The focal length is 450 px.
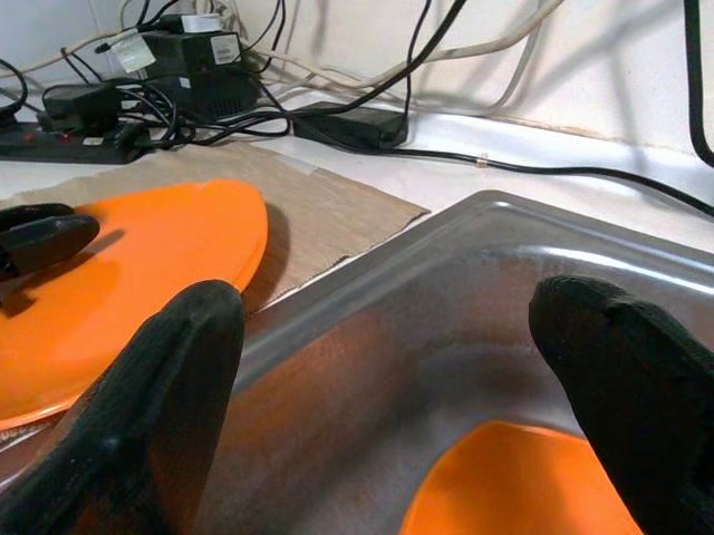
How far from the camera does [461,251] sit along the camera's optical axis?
0.315m

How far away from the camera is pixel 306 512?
281 mm

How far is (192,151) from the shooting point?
1.730ft

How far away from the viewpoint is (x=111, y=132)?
526 millimetres

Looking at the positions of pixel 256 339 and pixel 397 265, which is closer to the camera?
pixel 256 339

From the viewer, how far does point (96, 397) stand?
61 millimetres

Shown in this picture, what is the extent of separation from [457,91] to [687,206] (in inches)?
9.09

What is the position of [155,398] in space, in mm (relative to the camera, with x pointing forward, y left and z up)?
(62, 28, -19)

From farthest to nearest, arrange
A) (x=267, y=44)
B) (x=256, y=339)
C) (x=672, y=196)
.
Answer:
(x=267, y=44) → (x=672, y=196) → (x=256, y=339)

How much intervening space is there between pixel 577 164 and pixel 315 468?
1.065ft

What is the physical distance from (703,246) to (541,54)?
0.660 feet

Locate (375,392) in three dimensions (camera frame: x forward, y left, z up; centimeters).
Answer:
(30.3, -1.3, -9.0)

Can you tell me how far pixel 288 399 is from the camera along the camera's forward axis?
0.815ft

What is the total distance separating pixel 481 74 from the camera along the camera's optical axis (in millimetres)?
429

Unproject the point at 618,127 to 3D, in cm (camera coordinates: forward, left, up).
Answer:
(36.5, -21.6, 10.9)

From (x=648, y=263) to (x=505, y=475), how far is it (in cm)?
17.0

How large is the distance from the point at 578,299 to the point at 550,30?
0.362m

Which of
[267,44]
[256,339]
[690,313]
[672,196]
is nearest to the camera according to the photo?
[256,339]

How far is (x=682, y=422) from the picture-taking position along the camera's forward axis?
0.205ft

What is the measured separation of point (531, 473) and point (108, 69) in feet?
2.515

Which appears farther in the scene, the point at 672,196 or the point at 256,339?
the point at 672,196

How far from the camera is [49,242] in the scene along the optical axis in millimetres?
288
